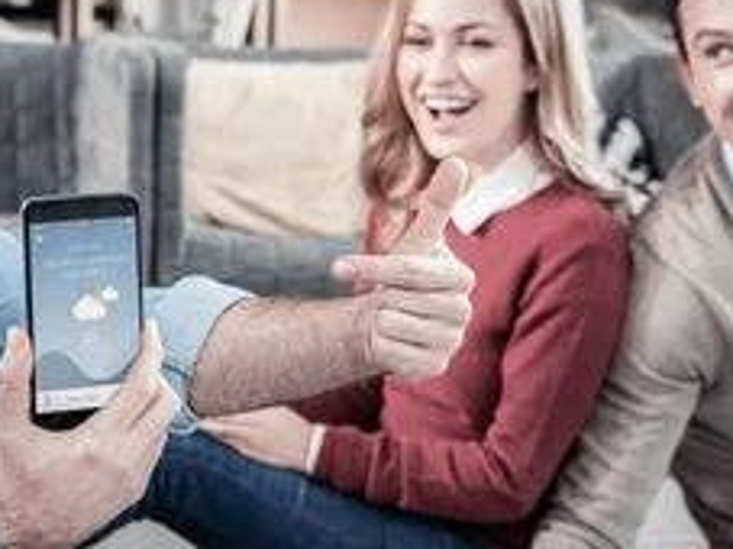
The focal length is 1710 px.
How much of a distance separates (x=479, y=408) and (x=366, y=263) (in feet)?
1.76

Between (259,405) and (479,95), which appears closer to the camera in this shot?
(259,405)

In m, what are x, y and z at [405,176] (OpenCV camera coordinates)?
(0.05, -0.12, 2.05)

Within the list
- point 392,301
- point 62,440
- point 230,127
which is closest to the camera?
point 62,440

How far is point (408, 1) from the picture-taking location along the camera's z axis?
6.49 feet

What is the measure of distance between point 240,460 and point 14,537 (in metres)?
0.79

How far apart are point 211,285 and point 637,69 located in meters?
2.71

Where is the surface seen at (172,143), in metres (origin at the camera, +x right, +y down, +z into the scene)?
(-0.38, -0.26, 3.36)

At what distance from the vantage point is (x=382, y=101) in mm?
2042

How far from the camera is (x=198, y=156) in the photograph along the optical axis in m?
3.65

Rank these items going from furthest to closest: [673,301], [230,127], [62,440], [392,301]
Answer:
[230,127] > [673,301] > [392,301] > [62,440]

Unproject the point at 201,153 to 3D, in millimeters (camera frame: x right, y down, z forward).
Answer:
(-354, -260, 3650)

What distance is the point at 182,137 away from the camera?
3.38m

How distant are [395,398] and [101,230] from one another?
2.68 feet

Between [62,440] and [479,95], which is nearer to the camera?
[62,440]

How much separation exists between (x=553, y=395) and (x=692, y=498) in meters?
0.38

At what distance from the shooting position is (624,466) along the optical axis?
1764 mm

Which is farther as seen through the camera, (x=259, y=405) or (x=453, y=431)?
(x=453, y=431)

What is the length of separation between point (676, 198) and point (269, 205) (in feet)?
5.95

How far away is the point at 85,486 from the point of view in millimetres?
1138

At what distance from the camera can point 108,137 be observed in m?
3.39

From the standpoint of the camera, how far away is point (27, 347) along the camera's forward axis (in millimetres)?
1134

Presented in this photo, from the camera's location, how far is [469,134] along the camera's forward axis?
6.25ft
